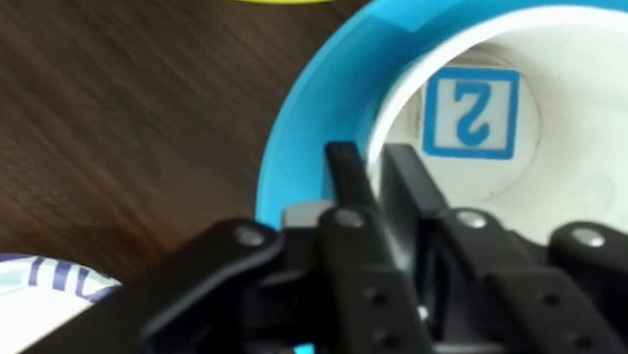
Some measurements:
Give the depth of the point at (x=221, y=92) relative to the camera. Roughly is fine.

29 cm.

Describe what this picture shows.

A black gripper is at the rim of a white cup with a block marked 2 inside it, over a round blue dish on a dark wooden table.

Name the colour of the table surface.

Dark brown

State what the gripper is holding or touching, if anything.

The gripper's fingers are at the rim of a white cup.

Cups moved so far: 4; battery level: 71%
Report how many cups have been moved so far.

4 cups

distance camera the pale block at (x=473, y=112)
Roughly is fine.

27 cm.

